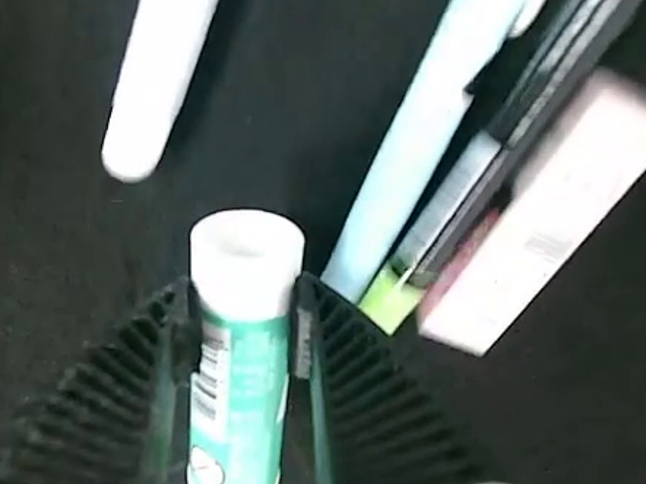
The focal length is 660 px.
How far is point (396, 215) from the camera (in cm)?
13.8
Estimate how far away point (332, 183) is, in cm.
14.2
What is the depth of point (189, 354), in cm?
11.9
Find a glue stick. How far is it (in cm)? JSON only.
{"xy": [246, 252], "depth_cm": 12.4}
